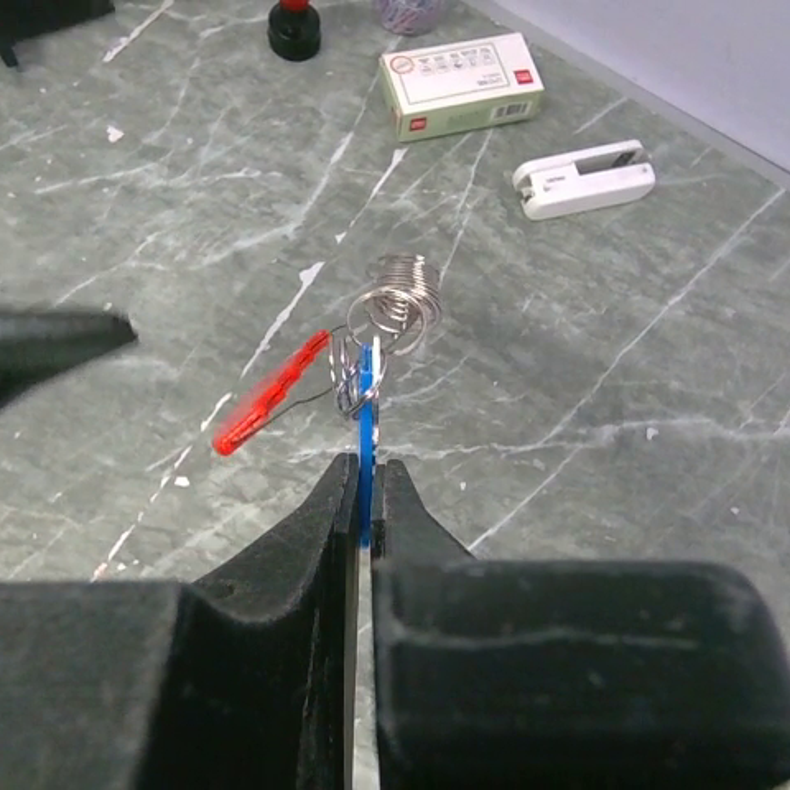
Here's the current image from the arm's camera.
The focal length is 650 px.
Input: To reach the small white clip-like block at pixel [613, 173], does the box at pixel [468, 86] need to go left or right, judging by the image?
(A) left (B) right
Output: B
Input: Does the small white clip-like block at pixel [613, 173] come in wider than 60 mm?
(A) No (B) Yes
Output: A
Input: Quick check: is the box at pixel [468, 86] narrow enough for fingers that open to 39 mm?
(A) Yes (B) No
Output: B
